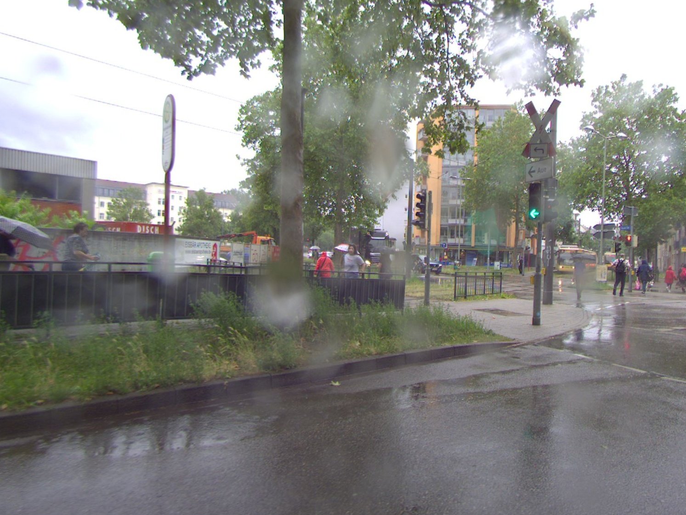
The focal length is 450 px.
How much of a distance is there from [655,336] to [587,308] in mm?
4541

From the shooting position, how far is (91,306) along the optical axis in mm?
6728

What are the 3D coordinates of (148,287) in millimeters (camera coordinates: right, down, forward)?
(-2973, 442, 7238)

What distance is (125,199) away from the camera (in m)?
57.0

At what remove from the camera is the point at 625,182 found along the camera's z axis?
121 feet

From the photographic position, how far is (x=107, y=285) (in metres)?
6.90

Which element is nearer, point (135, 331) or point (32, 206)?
point (135, 331)

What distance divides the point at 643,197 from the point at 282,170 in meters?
38.2

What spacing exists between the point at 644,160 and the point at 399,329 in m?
34.8

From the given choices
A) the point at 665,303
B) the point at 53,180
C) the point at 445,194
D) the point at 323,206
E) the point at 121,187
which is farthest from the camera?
the point at 445,194

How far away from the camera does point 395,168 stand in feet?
101

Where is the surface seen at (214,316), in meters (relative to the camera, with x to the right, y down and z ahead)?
(-1.69, 0.75, 6.18)

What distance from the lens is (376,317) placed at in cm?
794

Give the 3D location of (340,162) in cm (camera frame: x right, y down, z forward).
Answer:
(-8, -529, 2630)

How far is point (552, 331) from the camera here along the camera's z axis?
9.11 m

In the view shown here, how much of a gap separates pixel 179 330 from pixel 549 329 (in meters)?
7.05

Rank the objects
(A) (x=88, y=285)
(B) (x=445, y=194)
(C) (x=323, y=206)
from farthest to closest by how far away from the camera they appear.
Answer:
(B) (x=445, y=194) → (C) (x=323, y=206) → (A) (x=88, y=285)

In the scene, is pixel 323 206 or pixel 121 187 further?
pixel 121 187

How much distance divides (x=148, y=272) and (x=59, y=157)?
16.9 m

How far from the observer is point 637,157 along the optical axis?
36.4m

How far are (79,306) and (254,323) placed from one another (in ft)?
8.09

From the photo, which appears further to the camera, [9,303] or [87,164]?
[87,164]

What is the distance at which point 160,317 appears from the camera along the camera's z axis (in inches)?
257
